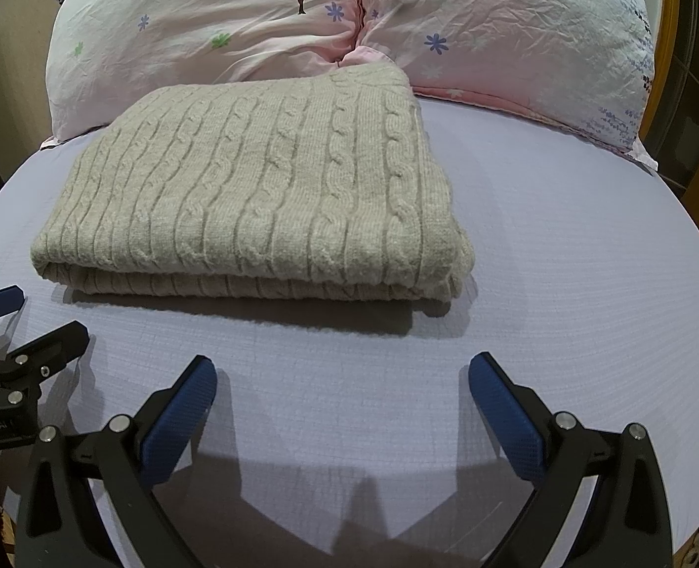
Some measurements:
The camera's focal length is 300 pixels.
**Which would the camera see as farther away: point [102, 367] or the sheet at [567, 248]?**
sheet at [567, 248]

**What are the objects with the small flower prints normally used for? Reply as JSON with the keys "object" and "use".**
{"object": "pillows", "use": "supporting the head while sleeping or resting"}

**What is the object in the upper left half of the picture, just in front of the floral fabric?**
A folded cable-knit item

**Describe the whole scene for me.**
A folded beige cable-knit item lies on a pale, lavender-grey sheet, with light pillows printed with small flowers behind it. Two dark gripper fingers with blue pads reach in from the bottom of the view, and part of another dark mechanical piece shows at the left edge.

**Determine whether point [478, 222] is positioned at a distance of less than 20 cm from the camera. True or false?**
true

